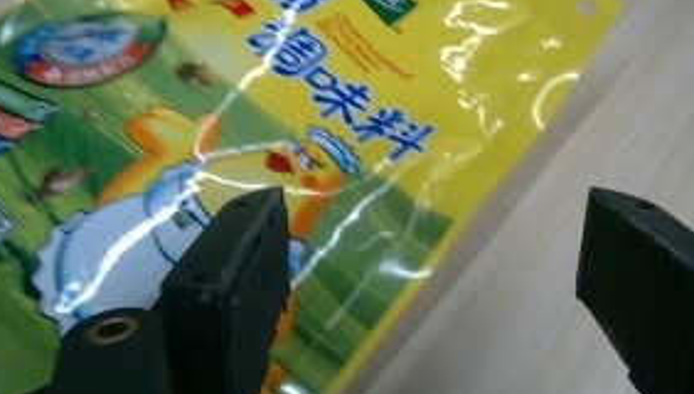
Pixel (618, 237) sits 0.08 m from the camera.
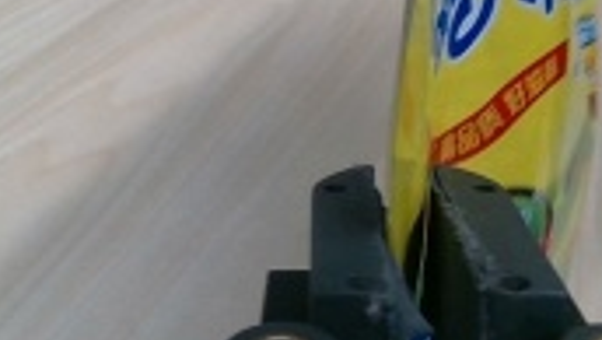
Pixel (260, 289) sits 0.23 m from the camera.
